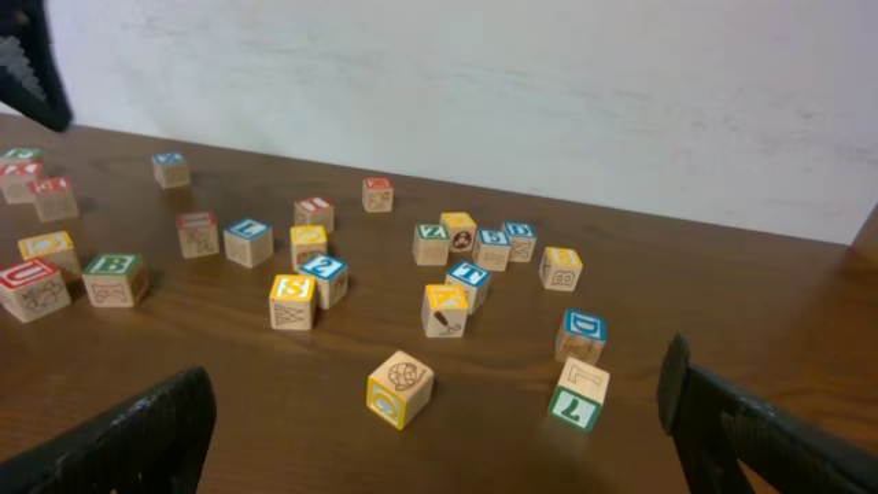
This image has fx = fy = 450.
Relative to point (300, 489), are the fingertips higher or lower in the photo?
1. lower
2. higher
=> 2.
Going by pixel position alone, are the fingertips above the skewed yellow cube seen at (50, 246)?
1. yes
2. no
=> 2.
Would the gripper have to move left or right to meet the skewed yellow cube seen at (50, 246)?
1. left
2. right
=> 1.
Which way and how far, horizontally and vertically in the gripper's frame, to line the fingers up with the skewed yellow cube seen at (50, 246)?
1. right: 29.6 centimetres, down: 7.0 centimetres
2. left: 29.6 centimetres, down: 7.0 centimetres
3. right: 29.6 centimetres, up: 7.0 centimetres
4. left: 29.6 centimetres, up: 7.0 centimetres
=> 2.
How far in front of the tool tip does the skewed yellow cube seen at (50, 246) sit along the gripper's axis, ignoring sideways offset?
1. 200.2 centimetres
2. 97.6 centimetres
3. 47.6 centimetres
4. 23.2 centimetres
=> 4.
